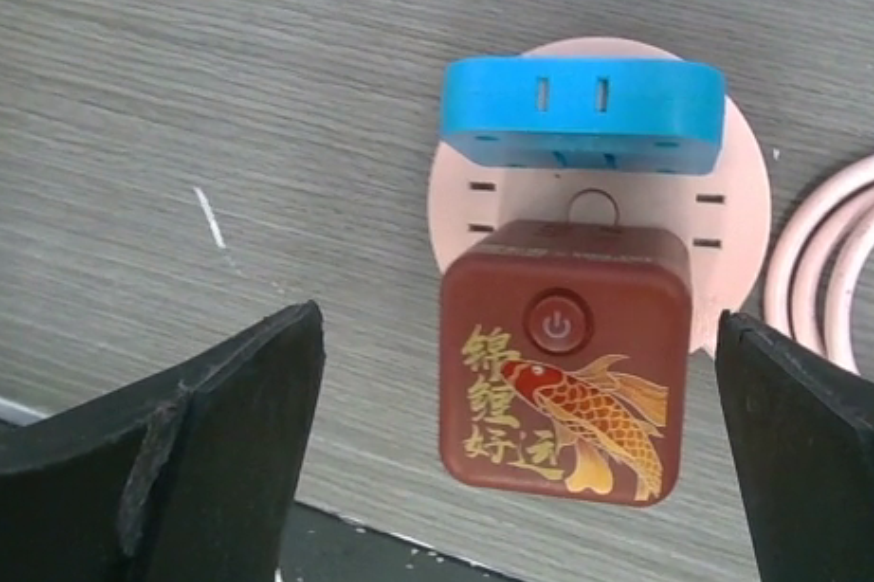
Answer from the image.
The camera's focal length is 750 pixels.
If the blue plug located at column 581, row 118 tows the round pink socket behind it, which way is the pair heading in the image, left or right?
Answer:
Left
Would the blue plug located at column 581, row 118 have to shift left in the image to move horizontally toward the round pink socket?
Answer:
No
